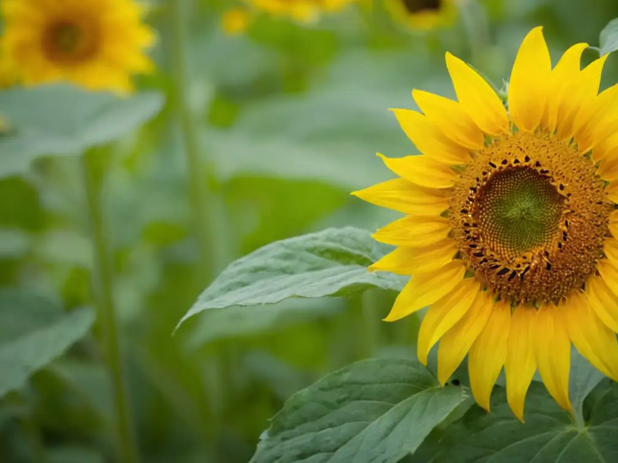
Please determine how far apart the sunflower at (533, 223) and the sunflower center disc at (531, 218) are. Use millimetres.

It's about 3 mm.

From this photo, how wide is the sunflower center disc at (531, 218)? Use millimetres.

Approximately 68 mm.

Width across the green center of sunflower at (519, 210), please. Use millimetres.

Best guess: 37 mm.

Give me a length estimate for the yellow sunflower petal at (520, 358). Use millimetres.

My estimate is 45 mm.

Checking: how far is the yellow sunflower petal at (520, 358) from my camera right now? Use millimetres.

I'd estimate 472 mm.

